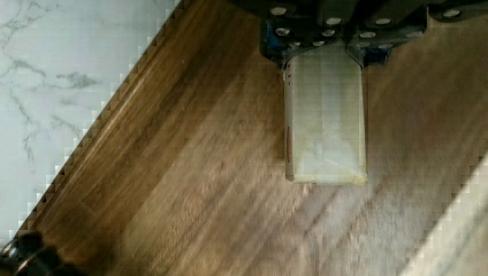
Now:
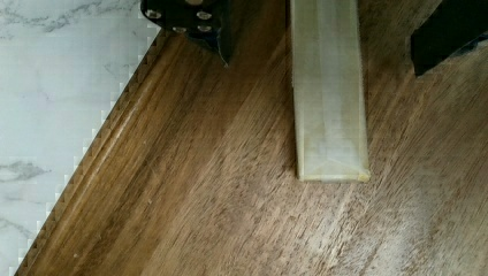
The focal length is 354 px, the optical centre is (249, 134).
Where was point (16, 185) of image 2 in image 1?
[71, 92]
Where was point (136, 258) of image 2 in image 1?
[168, 152]
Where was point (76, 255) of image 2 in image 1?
[119, 147]
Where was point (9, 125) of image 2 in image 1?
[69, 43]
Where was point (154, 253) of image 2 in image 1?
[183, 149]
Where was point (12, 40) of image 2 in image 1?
out of view
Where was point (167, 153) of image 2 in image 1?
[200, 71]
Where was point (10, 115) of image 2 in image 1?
[70, 34]
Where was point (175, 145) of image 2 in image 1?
[207, 65]
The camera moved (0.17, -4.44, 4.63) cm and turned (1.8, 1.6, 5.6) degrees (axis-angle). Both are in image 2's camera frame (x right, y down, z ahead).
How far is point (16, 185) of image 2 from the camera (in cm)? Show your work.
In image 1: (71, 92)
Lens distortion: small
With the camera's turn undone = (71, 92) rotated by (-1.8, -1.6, -5.6) degrees = (56, 121)
Parallax in y = 121 - 185 = -64 px
Pixels from centre = 121 - 134 = -13 px
Depth = (focal length * move down - pixels from centre * move ahead) / parallax = (354 * (-4.44) - (-13) * 4.63) / (-64) = (-1571.76 - (-60.19)) / (-64) = -1511.57 / (-64) = 23.6 cm
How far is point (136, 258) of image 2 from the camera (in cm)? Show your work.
In image 1: (168, 152)
Lens distortion: small
With the camera's turn undone = (168, 152) rotated by (-1.8, -1.6, -5.6) degrees = (160, 172)
Parallax in y = 172 - 258 = -86 px
Pixels from centre = 172 - 134 = 38 px
Depth = (focal length * move down - pixels from centre * move ahead) / parallax = (354 * (-4.44) - 38 * 4.63) / (-86) = (-1571.76 - 175.94) / (-86) = -1747.7 / (-86) = 20.3 cm
